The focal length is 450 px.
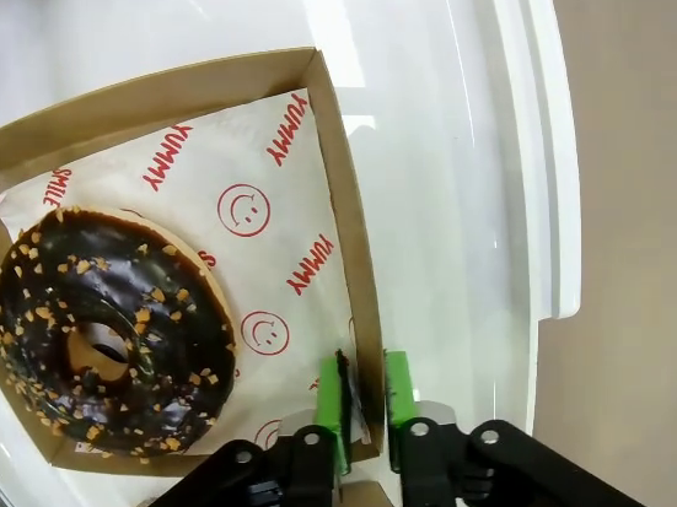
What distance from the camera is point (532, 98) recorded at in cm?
11.6

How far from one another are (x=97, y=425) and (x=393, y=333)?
110 mm

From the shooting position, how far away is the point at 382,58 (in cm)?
12.8

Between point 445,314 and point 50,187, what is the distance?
0.493 ft

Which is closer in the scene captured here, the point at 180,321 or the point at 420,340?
the point at 180,321

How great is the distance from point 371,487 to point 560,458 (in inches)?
4.29

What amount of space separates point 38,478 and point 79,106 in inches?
7.97

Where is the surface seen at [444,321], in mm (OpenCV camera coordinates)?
(39, 25, 160)

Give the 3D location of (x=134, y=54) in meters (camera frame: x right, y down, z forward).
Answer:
(-0.064, -0.063, 0.121)

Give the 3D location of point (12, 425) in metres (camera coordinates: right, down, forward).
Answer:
(-0.164, 0.087, 0.170)

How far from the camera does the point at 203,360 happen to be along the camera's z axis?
0.128m

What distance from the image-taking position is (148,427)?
131mm

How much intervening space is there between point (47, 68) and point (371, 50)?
108 mm

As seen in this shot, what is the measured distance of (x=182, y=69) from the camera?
105mm

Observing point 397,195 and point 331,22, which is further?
point 397,195

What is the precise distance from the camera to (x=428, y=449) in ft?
0.309

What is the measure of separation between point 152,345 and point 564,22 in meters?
0.177

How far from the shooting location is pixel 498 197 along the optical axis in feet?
0.471

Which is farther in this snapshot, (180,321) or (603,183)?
(603,183)

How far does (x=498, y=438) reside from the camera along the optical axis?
0.096 meters

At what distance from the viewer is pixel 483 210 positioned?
0.146m
